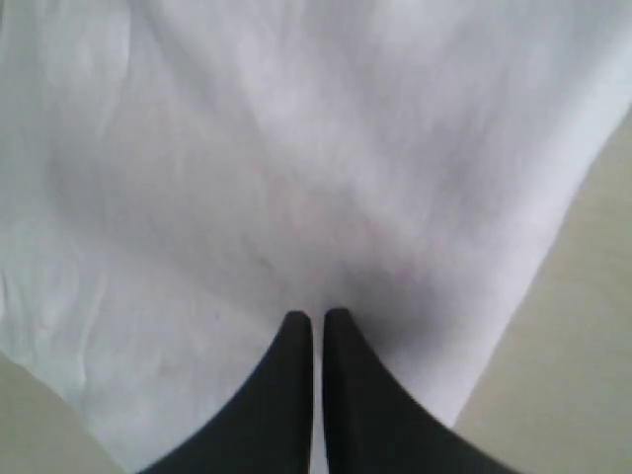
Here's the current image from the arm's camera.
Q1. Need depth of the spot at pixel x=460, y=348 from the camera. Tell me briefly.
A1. 0.155 m, roughly.

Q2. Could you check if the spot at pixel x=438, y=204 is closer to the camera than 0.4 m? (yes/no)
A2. yes

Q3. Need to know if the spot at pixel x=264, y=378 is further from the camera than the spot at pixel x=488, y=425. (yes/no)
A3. no

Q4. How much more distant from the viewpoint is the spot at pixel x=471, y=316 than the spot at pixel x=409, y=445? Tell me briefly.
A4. 0.086 m more distance.

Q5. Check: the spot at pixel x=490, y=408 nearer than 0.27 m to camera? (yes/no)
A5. yes

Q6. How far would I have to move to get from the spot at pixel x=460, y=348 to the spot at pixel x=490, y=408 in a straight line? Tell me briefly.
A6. Estimated: 0.021 m.

